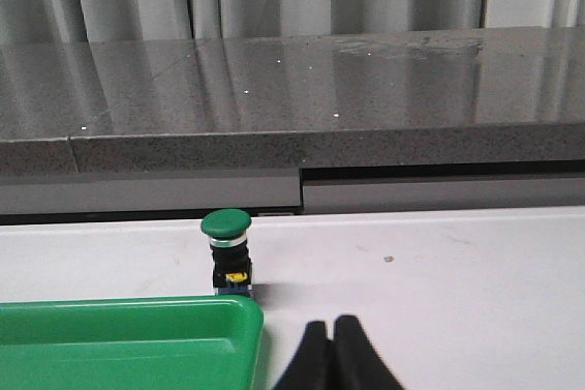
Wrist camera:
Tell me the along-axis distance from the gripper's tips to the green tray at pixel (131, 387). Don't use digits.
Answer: Nineteen centimetres.
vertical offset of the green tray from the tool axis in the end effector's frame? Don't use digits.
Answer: Down sixteen centimetres.
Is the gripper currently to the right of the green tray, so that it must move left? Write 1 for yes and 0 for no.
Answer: 1
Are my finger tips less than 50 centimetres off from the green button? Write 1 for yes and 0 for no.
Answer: 1
